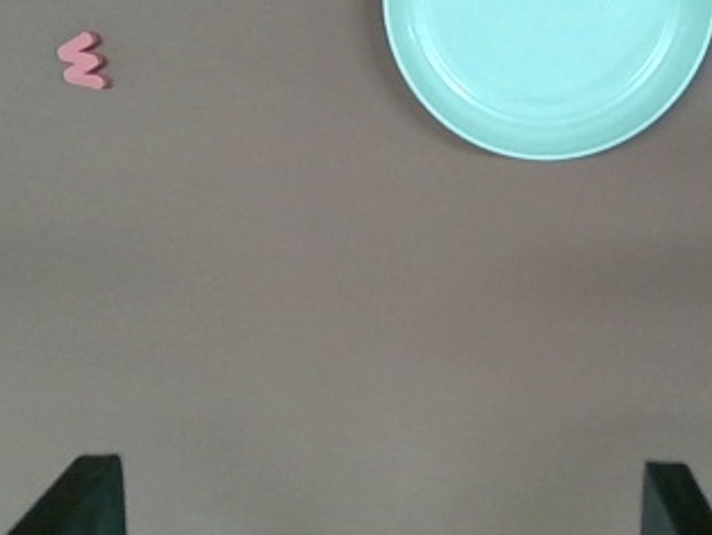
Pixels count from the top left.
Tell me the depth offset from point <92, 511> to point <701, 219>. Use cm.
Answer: About 41.8 cm
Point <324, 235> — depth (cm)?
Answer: About 59.5 cm
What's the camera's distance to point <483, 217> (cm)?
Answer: About 57.9 cm
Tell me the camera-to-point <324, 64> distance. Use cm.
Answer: About 55.0 cm
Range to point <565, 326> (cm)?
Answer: About 60.3 cm
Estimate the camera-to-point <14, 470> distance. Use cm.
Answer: About 69.1 cm
